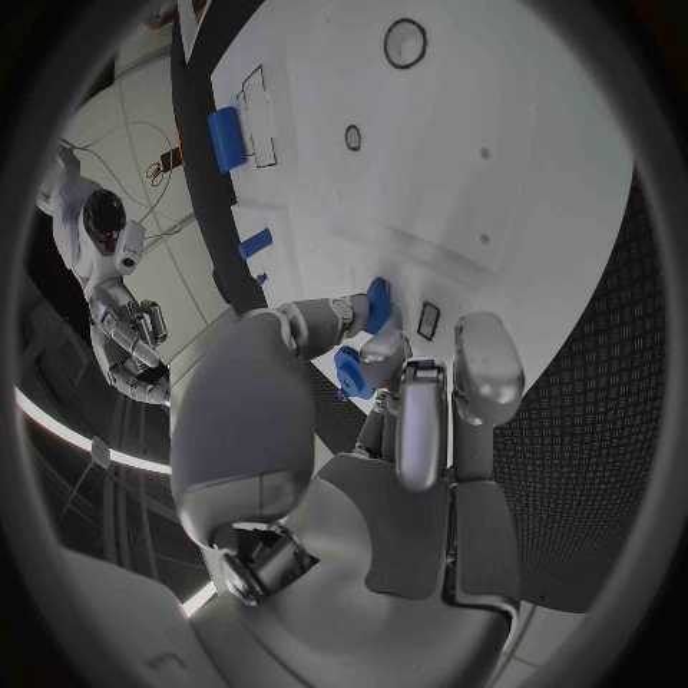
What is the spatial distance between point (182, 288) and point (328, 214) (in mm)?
1463

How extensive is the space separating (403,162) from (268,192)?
156 millimetres

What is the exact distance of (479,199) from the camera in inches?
2.44

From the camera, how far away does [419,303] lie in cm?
11.3

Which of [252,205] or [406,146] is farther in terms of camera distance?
[252,205]

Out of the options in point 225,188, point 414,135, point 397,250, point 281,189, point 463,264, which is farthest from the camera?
point 225,188

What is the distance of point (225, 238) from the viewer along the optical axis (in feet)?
1.297

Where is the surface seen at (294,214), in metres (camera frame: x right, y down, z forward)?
(-0.048, -0.096, 0.161)

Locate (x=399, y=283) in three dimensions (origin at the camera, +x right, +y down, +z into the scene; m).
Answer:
(0.033, -0.031, 0.117)

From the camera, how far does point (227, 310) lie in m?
1.487

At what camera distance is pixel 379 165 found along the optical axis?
0.085m

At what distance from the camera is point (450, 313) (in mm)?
101

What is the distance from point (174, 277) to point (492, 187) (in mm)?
1527

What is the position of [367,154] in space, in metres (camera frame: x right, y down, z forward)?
(0.011, -0.081, 0.085)

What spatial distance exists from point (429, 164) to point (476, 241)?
0.035 m

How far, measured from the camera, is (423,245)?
0.097 meters

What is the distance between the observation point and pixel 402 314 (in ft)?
0.418

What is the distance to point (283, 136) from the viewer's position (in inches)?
4.22

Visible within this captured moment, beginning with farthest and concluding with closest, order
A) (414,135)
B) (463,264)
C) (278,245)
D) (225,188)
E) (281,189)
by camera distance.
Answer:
(225,188) → (278,245) → (281,189) → (463,264) → (414,135)

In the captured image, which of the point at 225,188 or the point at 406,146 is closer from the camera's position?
the point at 406,146

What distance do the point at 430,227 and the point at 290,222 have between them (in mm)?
138

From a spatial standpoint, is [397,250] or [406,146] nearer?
[406,146]

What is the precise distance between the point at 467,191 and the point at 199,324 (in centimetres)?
174.9
